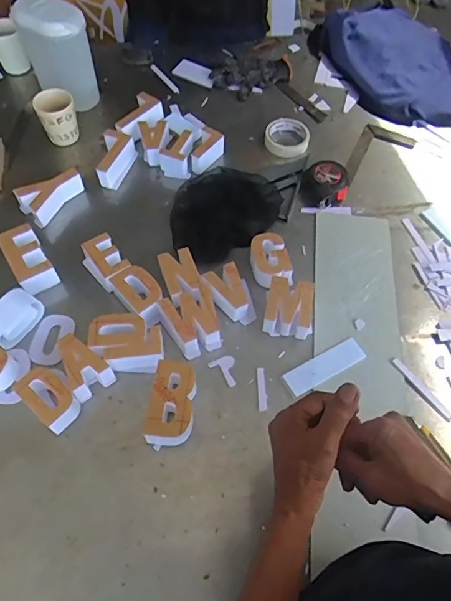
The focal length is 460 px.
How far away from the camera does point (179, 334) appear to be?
0.690 metres

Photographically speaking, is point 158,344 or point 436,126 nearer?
point 158,344

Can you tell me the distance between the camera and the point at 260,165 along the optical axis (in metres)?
0.918

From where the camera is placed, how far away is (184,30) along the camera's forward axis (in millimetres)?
1066

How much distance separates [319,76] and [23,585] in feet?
3.605

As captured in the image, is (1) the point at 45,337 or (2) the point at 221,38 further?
(2) the point at 221,38

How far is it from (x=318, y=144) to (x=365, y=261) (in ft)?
0.941

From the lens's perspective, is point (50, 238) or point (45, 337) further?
point (50, 238)

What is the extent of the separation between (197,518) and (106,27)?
5.497ft

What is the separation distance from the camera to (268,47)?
3.705ft

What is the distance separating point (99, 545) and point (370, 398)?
1.385ft

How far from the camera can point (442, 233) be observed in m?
0.856

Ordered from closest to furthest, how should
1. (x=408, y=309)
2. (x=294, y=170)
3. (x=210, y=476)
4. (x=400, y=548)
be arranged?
(x=400, y=548) → (x=210, y=476) → (x=408, y=309) → (x=294, y=170)

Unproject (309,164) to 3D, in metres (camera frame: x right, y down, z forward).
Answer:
(0.168, -0.272, 0.908)

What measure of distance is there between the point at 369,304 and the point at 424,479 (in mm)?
404

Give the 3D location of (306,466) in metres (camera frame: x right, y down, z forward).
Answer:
(0.076, 0.156, 0.427)

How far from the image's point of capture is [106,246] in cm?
76.6

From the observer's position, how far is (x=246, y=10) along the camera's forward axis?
106.2cm

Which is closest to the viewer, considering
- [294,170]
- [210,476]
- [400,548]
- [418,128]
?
[400,548]

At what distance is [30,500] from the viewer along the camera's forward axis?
1.948 feet

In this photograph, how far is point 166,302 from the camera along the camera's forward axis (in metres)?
0.700

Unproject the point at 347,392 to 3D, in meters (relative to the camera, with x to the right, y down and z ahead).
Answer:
(0.113, 0.086, 0.421)

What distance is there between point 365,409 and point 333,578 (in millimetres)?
287
